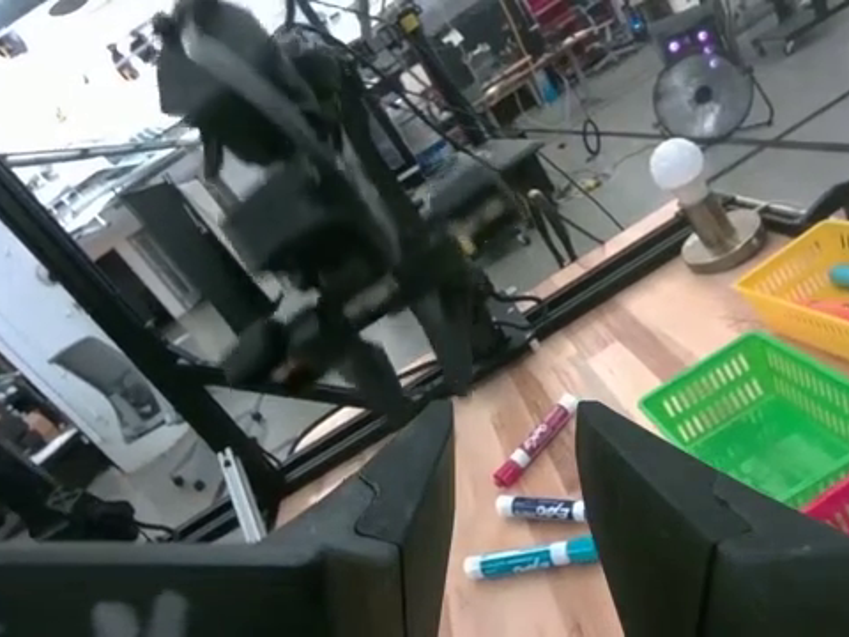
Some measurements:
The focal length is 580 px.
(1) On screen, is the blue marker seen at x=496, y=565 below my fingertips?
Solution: Yes.
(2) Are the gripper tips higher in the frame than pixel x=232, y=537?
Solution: Yes.
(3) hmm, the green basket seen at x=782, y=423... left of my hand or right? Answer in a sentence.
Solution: To bring the tool in line with the green basket seen at x=782, y=423, nudge it right.
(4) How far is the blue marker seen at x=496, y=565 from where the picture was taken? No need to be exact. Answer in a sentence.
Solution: As far as I can tell, the blue marker seen at x=496, y=565 is 46 centimetres from the camera.
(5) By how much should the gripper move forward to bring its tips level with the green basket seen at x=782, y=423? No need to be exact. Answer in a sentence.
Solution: The forward distance from the fingertips along the approach axis to the green basket seen at x=782, y=423 is 29 centimetres.
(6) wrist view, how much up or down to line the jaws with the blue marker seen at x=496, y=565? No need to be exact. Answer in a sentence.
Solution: The gripper's vertical error to the blue marker seen at x=496, y=565, expressed in its own frame, is 29 centimetres down.
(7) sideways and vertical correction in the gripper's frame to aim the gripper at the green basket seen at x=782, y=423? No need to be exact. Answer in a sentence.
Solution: To line the gripper up with the green basket seen at x=782, y=423 in its own frame, it should move 24 centimetres right and 17 centimetres down.
